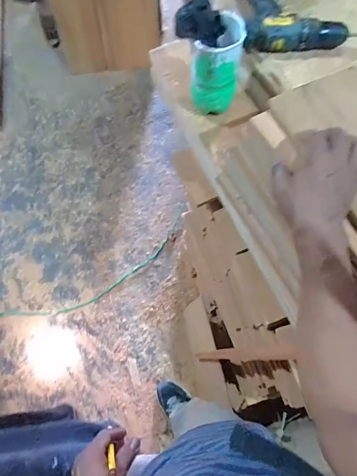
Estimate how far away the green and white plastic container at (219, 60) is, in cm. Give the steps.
Edges: (223, 10), (207, 115)
Real span ≈ 20.0 cm
Span in pixels = √((223 − 207)² + (115 − 10)²) = 106 px
Focal length ≈ 320 px
Depth = focal length × real span ÷ span in pixels = 320 × 20.0 ÷ 106 = 60.4 cm
